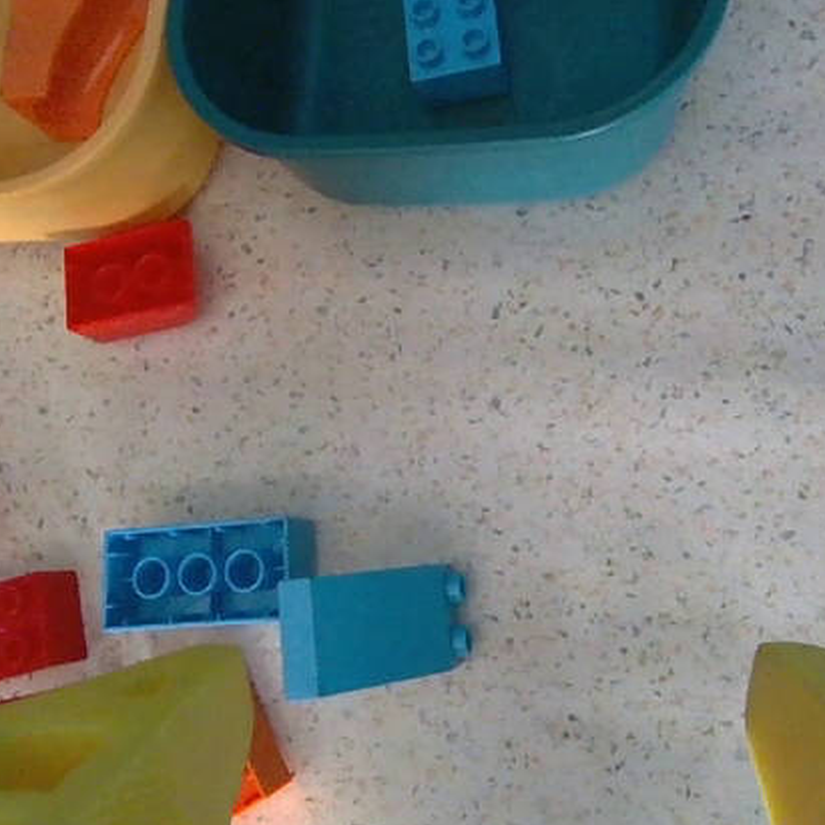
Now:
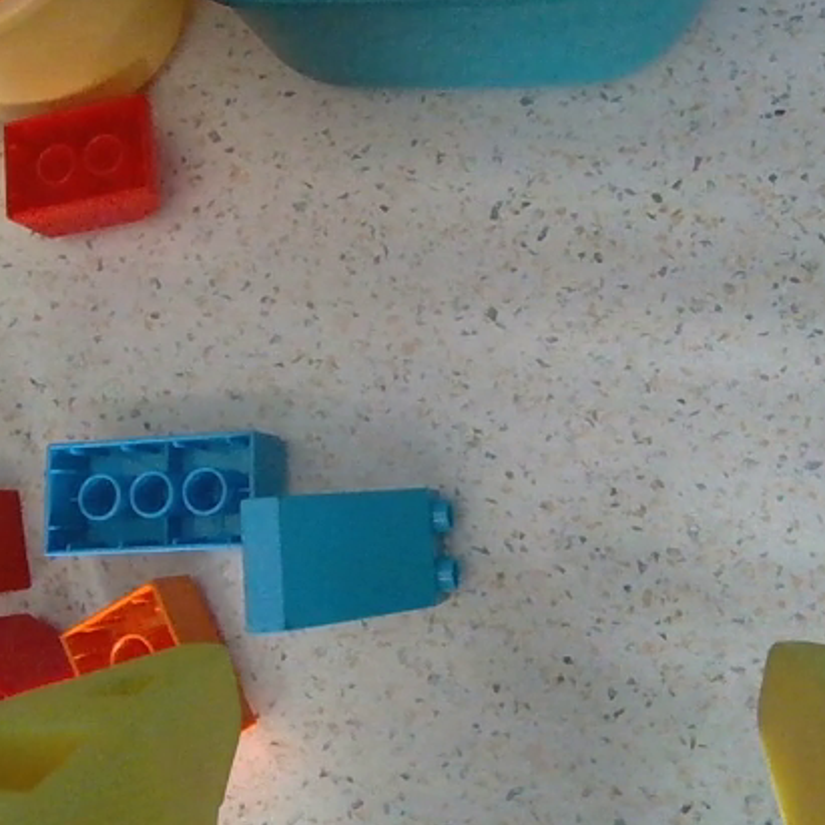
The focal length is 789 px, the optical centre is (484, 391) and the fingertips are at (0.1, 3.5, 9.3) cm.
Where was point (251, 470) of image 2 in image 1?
[285, 550]
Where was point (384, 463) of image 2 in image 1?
[402, 540]
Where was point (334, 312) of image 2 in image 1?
[355, 404]
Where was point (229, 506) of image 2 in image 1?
[266, 583]
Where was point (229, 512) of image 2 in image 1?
[266, 589]
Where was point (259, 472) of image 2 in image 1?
[292, 551]
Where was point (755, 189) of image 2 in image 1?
[727, 286]
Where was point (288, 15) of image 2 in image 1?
[310, 160]
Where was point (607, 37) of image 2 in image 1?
[589, 165]
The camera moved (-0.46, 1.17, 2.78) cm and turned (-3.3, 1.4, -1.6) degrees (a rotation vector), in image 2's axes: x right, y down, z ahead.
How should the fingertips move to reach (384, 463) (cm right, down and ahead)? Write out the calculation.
In image 1: (402, 540)
Lens distortion: small
Without the rotation = (402, 540) rotated by (3.3, -1.4, 1.6) degrees = (380, 491)
Parallax in y = 491 - 463 = 28 px
Pixels from centre = 491 - 391 = 100 px
Depth = (focal length * move down - pixels from centre * move ahead) / parallax = (789 * 1.17 - 100 * 2.78) / 28 = (923.13 - 278) / 28 = 645.13 / 28 = 23.0 cm
Right of the camera = (x - centre x) * depth / focal length = (384 - 484) * 23.0 / 789 = -2.9 cm
Down from the camera = (y - centre y) * depth / focal length = (463 - 391) * 23.0 / 789 = 2.1 cm
Offset = (right, down, depth) - fingertips = (-2.9, 2.1, 23.0) - (0.1, 3.5, 9.3) = (-3.0, -1.4, 13.7) cm
Is that point where the fingertips would close? no
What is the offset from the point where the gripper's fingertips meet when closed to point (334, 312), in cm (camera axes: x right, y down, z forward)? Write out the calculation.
In image 1: (355, 404)
Lens distortion: small
Without the rotation = (355, 404) rotated by (3.3, -1.4, 1.6) degrees = (335, 355)
Parallax in y = 355 - 312 = 43 px
Pixels from centre = 355 - 391 = -36 px
Depth = (focal length * move down - pixels from centre * move ahead) / parallax = (789 * 1.17 - (-36) * 2.78) / 43 = (923.13 - (-100.08)) / 43 = 1023.21 / 43 = 23.8 cm
Right of the camera = (x - centre x) * depth / focal length = (334 - 484) * 23.8 / 789 = -4.5 cm
Down from the camera = (y - centre y) * depth / focal length = (312 - 391) * 23.8 / 789 = -2.4 cm
Offset = (right, down, depth) - fingertips = (-4.5, -2.4, 23.8) - (0.1, 3.5, 9.3) = (-4.6, -5.9, 14.5) cm
Is that point where the fingertips would close? no
